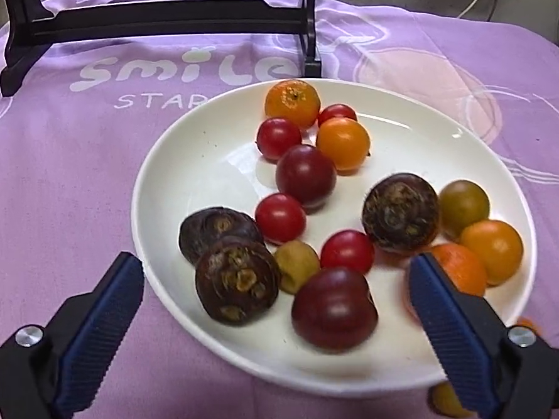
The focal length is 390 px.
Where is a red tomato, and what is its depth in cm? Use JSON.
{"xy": [279, 215], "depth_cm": 21.6}
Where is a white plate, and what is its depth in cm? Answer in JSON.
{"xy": [205, 161], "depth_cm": 27.7}
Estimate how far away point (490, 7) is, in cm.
97.4
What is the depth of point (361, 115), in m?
0.320
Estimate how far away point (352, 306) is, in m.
0.161
